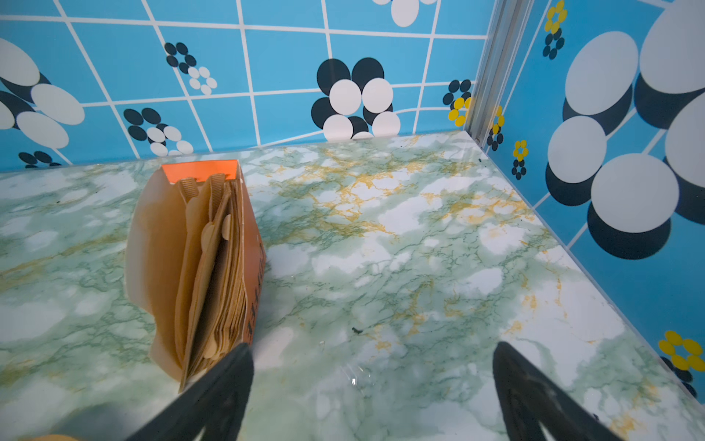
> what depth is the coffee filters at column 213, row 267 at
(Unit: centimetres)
17.9 centimetres
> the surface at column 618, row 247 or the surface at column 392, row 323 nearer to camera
the surface at column 392, row 323
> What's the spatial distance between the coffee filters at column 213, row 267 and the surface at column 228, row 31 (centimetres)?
33.6 centimetres
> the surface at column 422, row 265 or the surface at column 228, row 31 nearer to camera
the surface at column 422, row 265
